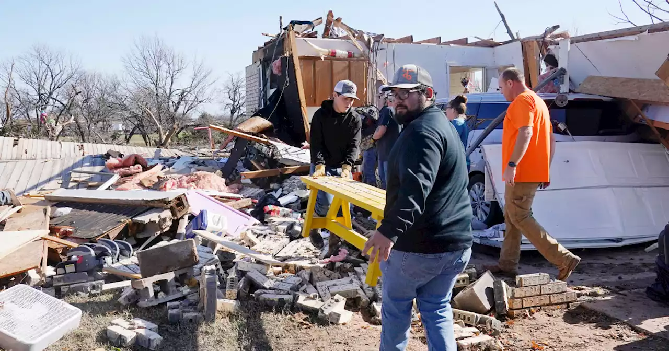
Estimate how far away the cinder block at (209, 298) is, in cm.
400.8
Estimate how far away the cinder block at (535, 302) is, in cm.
429.7
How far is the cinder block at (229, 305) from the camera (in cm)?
419.9
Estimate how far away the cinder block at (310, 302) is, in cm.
423.8
